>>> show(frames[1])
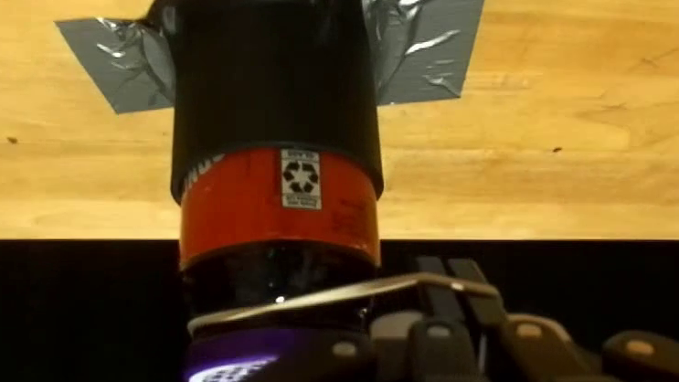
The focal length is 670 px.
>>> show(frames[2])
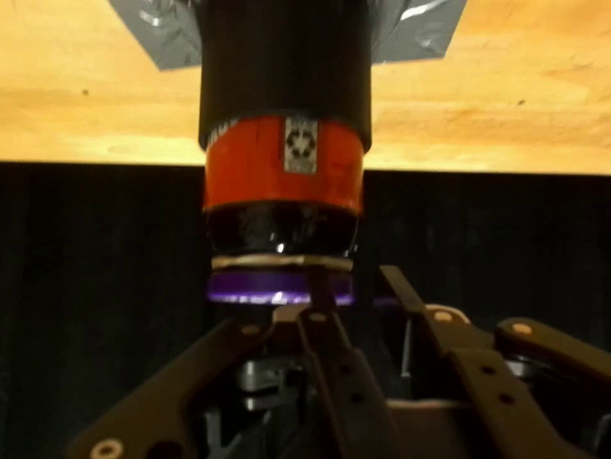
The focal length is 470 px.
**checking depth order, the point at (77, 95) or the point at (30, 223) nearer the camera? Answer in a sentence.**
I'd say the point at (77, 95).

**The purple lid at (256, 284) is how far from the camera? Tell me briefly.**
17.4 cm from the camera.

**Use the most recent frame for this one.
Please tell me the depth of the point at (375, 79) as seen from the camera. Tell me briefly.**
Close to 30.1 cm.

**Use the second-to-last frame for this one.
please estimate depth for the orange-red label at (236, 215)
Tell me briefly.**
Looks like 21.1 cm.

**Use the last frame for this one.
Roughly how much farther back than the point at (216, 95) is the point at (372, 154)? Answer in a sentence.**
The point at (372, 154) is farther by 25.5 cm.

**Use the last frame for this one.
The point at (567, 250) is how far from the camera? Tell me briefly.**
70.9 cm.

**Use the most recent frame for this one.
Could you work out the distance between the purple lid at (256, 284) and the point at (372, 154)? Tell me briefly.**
Just about 30.0 cm.

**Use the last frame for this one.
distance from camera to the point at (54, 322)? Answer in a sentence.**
That's 63.0 cm.

